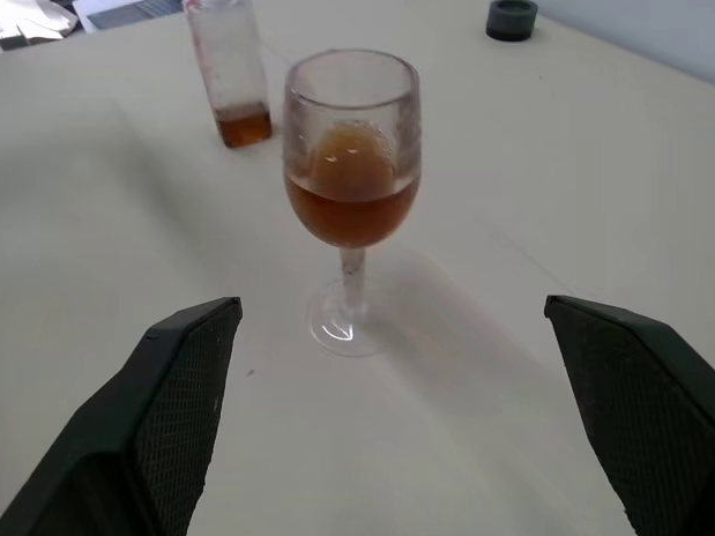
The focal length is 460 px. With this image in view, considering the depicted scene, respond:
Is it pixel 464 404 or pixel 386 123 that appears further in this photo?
pixel 464 404

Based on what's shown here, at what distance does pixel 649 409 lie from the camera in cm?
6.9

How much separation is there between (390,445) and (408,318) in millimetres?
94

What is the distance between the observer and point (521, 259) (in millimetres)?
372

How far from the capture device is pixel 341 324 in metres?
0.33

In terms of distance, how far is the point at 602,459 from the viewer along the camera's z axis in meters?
0.08

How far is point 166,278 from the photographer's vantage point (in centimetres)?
35.5

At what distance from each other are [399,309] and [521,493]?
14.2 centimetres

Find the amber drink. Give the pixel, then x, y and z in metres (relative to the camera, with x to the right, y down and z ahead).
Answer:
[351, 205], at (-0.002, -0.029, 0.210)

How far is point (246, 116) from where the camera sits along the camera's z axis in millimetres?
457

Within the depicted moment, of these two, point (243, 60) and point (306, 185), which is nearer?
point (306, 185)

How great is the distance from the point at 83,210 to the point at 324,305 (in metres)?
0.25

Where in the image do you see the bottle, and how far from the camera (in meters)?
(229, 77), 0.425 meters

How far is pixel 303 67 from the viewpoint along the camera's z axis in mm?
205

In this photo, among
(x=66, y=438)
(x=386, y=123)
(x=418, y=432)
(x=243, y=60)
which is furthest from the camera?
(x=243, y=60)

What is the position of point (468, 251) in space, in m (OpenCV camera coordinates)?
(0.092, -0.014, 0.377)

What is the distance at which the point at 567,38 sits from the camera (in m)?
0.64

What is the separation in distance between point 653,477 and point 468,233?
33.1 cm

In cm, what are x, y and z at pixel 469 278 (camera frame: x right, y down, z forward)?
(8.8, 0.9, 35.7)
